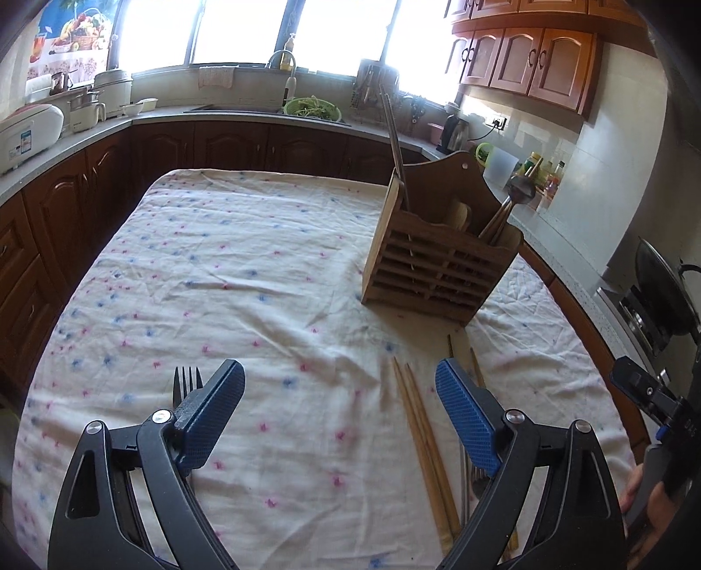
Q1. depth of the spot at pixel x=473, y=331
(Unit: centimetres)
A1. 31

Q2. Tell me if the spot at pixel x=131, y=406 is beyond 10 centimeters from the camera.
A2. yes

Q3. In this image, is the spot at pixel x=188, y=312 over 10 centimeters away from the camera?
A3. yes

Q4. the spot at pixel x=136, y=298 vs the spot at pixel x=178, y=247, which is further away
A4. spot at pixel x=178, y=247

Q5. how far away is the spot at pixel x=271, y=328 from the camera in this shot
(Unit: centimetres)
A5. 24

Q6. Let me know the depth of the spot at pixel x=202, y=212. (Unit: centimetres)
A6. 37

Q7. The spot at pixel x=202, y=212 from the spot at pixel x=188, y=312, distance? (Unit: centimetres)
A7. 21

